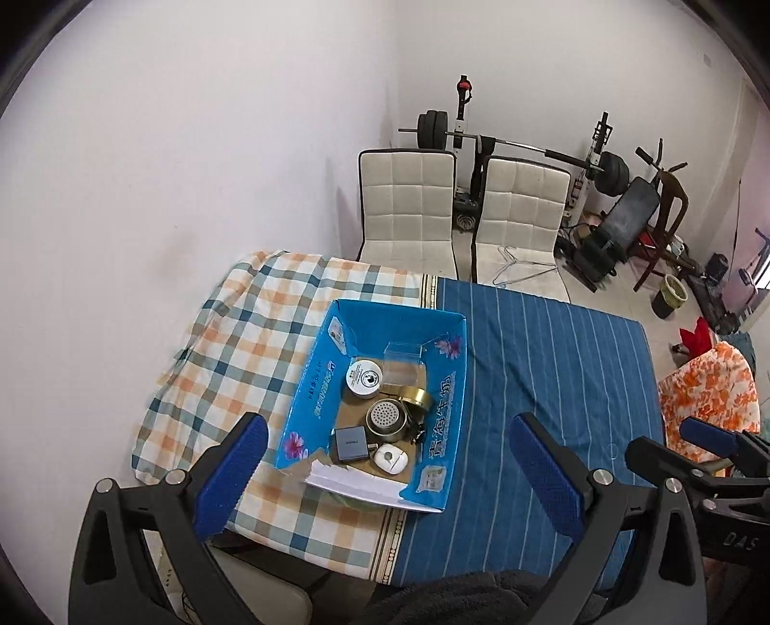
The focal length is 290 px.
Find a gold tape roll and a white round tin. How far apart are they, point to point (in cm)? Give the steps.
Gold tape roll: at (417, 398), depth ~ 50.7 cm
White round tin: at (365, 379), depth ~ 54.8 cm
Gap across the image ~ 9.8 cm
Depth gap = 54.8 - 50.7 = 4.1 cm
Straight-line distance = sqrt(gap across the image**2 + depth gap**2) = sqrt(9.8**2 + 4.1**2) = 10.6 cm
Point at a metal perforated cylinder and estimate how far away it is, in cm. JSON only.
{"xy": [386, 419], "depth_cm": 48.6}
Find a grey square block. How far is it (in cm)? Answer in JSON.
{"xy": [350, 443], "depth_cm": 48.3}
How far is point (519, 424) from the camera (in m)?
0.100
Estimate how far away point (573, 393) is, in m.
0.541
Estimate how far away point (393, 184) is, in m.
1.158
